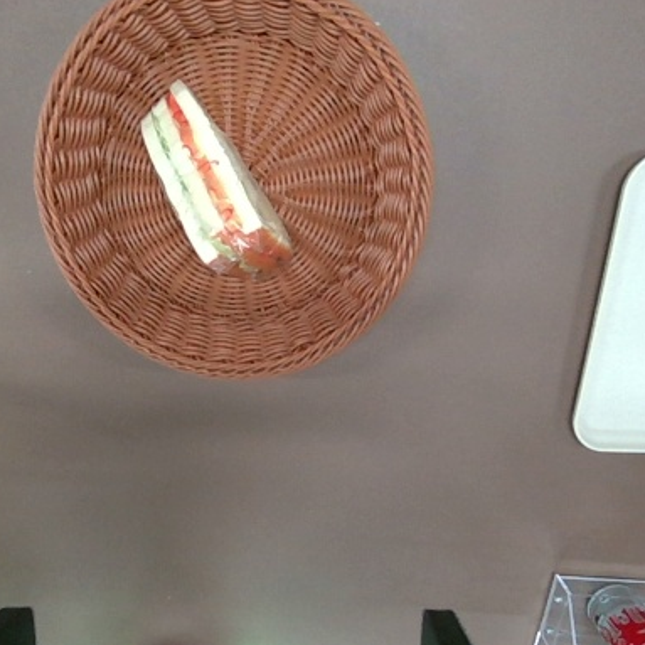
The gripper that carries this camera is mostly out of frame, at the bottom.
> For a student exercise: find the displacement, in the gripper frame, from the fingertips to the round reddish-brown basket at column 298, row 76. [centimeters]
2.7 centimetres right, 24.4 centimetres up, 37.0 centimetres forward.
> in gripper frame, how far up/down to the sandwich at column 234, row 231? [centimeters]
12.2 centimetres up.
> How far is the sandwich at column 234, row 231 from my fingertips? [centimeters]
30.9 centimetres.
